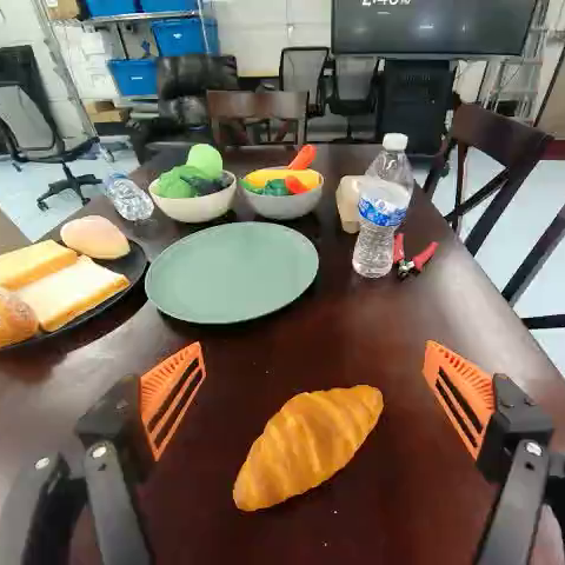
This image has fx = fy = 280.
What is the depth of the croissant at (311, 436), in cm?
21.4
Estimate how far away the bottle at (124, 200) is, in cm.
52.4
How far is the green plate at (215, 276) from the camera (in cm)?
39.4
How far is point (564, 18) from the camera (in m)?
2.956
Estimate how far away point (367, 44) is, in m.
2.344
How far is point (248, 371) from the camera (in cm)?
30.2
